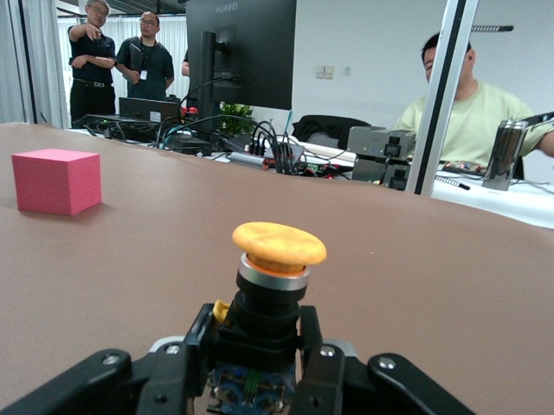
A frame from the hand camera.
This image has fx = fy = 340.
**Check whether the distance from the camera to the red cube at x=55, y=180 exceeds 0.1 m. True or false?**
True.

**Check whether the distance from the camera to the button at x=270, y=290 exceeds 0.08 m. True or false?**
True.

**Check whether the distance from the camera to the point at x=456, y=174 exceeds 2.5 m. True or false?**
False.

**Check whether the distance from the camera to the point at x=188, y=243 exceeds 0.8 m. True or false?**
False.

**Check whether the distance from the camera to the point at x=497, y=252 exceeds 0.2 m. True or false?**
True.

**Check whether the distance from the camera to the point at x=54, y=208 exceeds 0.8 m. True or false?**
False.

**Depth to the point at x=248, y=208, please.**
About 0.446 m.

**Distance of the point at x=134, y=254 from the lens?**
About 0.286 m.

